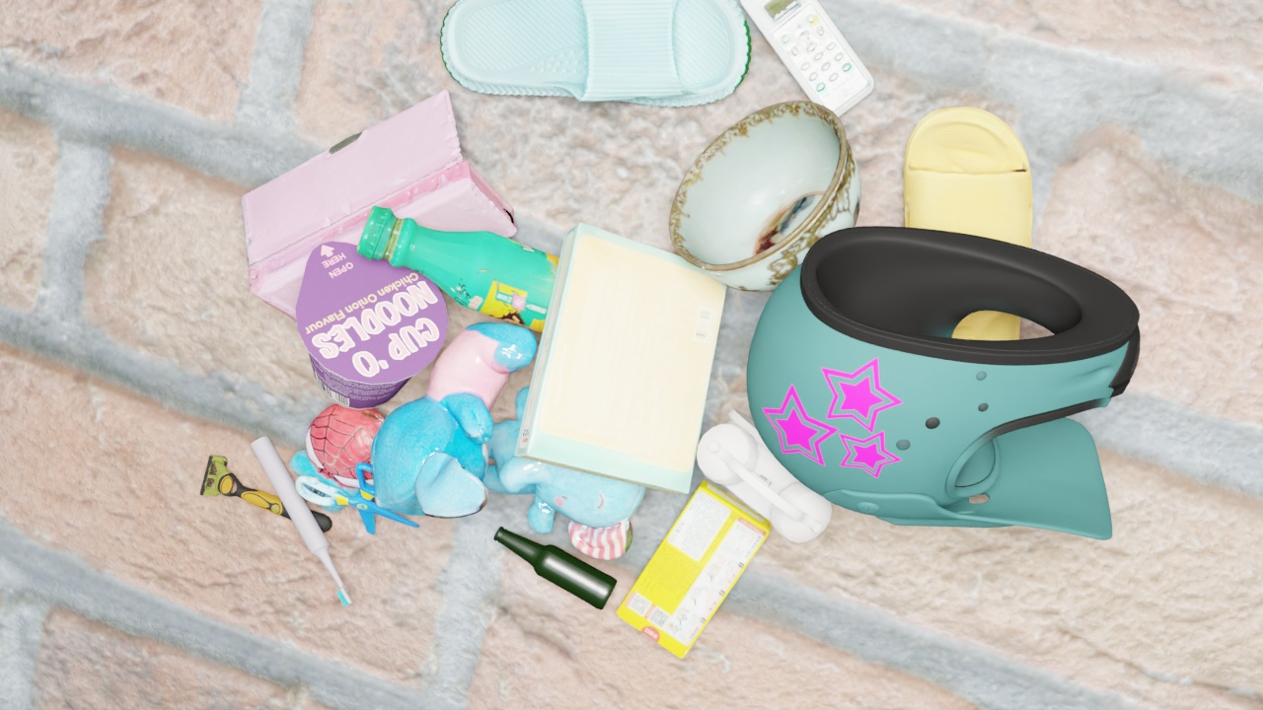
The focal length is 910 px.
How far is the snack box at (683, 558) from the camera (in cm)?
83.3
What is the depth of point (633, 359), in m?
0.721
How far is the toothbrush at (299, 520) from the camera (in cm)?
88.6
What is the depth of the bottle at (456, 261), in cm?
76.7
